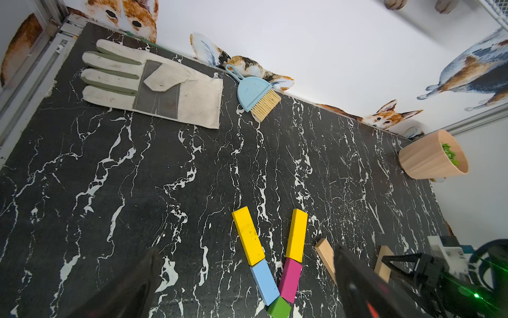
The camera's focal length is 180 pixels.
Tell me whether the jaws would still fall short of the blue hand brush once pushed 21 cm along their axis. Reply YES or NO. -> YES
Looking at the image, how far left or right of the fingertips is the blue hand brush, in centimetres? -> right by 2.5
Sideways distance, fingertips to the work glove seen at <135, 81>, in centimetres? -> left by 21.7
Should the gripper go up or down in the onboard camera view so it's aimed squarely at the work glove? -> up
i need the depth for the work glove
Report lengths in centimetres. Just the number. -> 34.0
remaining gripper advance to the yellow stub seen at <247, 233>, in centimetres? Just the number. -> 16.1
Checking alignment with the short light blue block: does the arm go left or right? -> right
